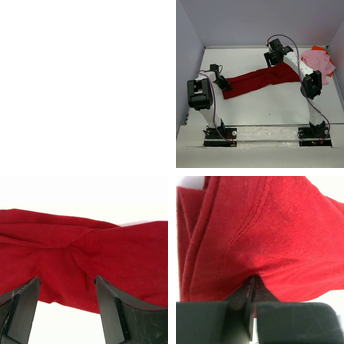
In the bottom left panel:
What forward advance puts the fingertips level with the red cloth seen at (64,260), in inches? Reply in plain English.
For the fingertips to be even with the red cloth seen at (64,260), the arm must advance 3.3 inches.
